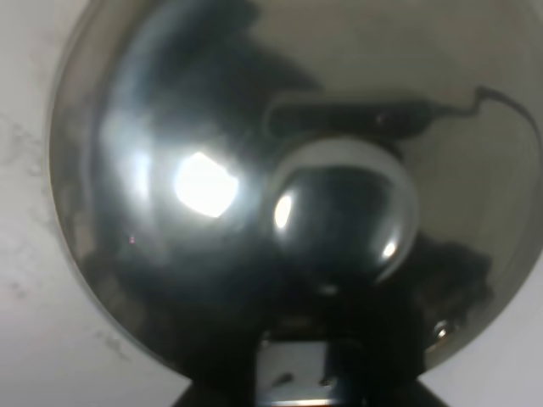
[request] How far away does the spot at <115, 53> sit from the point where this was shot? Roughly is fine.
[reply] About 19 centimeters.
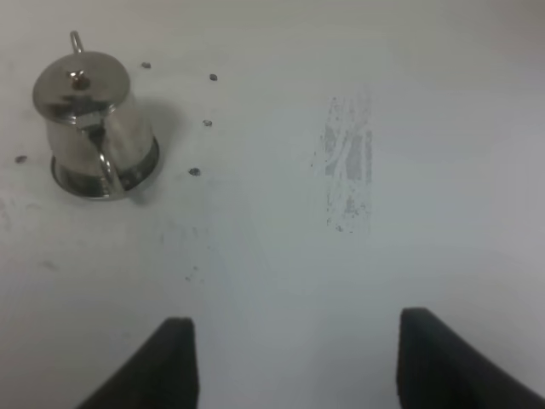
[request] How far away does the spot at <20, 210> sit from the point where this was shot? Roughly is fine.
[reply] About 44 centimeters.
